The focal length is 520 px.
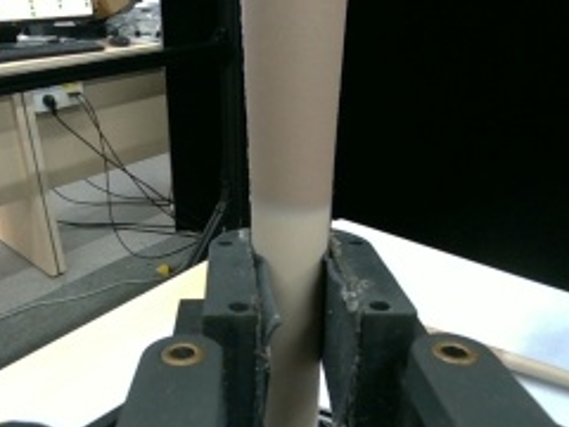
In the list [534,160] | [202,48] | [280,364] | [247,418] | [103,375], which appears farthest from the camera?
[202,48]

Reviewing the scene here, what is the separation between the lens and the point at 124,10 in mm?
2128

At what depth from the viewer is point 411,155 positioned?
131.7cm

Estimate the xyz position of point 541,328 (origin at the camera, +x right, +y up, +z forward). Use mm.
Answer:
(258, -117, 534)

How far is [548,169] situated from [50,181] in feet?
4.927

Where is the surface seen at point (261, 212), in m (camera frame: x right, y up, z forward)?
(-0.004, 0.000, 0.093)

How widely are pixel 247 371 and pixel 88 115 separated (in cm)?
182.5

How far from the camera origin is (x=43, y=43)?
5.965 feet

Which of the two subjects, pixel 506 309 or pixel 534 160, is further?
pixel 534 160

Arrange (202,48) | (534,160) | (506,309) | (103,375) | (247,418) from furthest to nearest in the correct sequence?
(202,48) → (534,160) → (506,309) → (103,375) → (247,418)

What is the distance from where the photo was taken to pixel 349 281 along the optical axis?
8.8cm

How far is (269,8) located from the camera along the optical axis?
0.076 m

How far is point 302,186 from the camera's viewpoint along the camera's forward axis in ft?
0.291

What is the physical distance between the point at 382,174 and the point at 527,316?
0.855 m

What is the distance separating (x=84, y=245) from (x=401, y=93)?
146.3cm

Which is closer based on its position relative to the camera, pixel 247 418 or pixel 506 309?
pixel 247 418

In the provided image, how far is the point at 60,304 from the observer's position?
172.9cm

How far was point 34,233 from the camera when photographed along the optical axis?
6.115 feet

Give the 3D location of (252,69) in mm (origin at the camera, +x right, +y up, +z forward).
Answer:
(-5, 23, 82)

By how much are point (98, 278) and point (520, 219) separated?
142.8 centimetres

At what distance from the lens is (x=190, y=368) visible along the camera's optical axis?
6.6 centimetres

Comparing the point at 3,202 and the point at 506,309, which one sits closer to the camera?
the point at 506,309
